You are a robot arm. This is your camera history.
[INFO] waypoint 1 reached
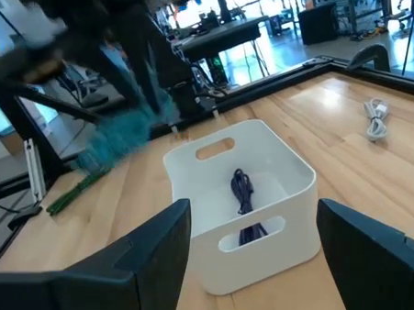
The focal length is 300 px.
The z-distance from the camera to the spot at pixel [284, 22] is 4.47 m.
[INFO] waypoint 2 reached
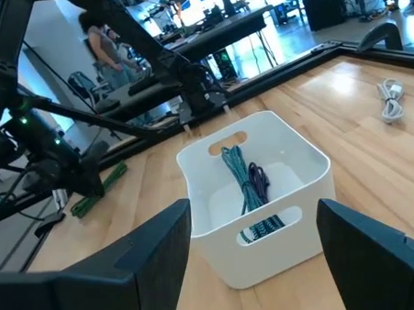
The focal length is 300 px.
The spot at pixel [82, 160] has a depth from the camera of 0.56 m.
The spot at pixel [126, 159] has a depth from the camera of 0.78 m.
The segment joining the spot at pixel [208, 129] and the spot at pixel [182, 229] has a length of 0.62 m.
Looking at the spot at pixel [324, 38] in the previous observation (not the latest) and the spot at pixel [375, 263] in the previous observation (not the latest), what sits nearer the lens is the spot at pixel [375, 263] in the previous observation (not the latest).
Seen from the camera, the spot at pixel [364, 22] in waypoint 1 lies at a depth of 4.14 m.
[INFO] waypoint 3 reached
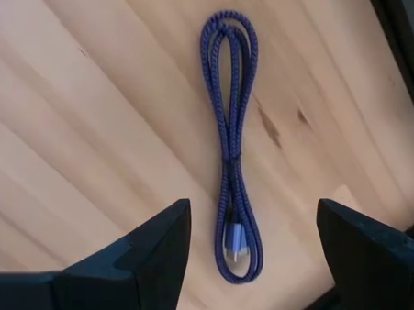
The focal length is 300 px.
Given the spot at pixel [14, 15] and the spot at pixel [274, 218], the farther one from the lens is the spot at pixel [274, 218].
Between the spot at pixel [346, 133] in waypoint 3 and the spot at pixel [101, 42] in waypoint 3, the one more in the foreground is the spot at pixel [101, 42] in waypoint 3.
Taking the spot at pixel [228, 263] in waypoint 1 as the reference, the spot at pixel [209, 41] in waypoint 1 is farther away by 0.92 m.
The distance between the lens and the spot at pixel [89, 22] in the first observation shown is 0.24 m.
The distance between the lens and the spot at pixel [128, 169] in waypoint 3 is 0.17 m.
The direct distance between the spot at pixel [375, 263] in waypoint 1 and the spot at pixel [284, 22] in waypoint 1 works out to 5.00 m.
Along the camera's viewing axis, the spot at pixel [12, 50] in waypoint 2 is 0.51 m out.
